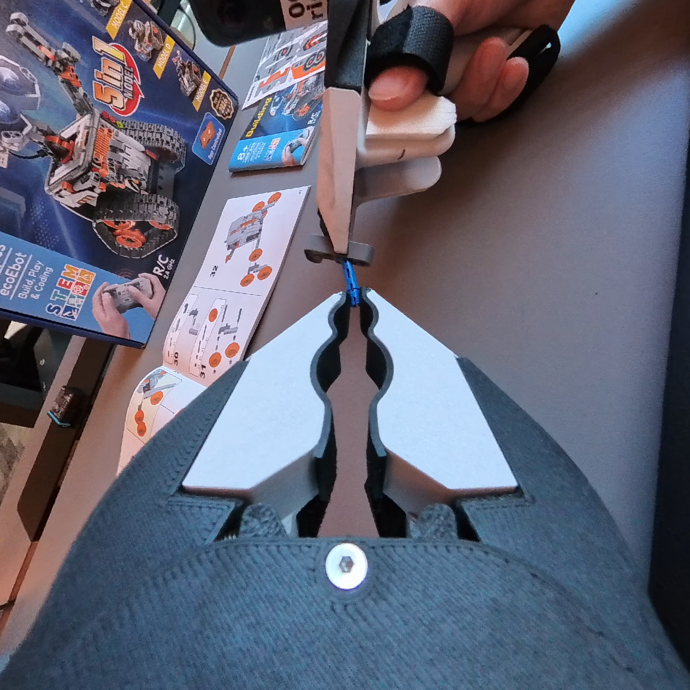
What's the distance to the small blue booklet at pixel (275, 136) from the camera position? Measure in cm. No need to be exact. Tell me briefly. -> About 33cm from the camera.
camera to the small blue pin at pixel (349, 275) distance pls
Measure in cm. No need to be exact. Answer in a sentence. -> I'd estimate 15cm.
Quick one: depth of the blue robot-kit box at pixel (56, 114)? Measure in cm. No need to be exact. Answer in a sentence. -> The blue robot-kit box at pixel (56, 114) sits about 29cm away.
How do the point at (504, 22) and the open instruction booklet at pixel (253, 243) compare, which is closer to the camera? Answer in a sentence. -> It looks like the point at (504, 22) is nearer.
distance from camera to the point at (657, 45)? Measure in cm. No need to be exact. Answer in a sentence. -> It's roughly 15cm from the lens.
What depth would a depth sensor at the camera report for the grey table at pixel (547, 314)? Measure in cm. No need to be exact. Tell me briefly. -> Maybe 15cm.
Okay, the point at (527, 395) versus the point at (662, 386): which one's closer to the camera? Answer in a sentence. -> The point at (662, 386) is closer to the camera.
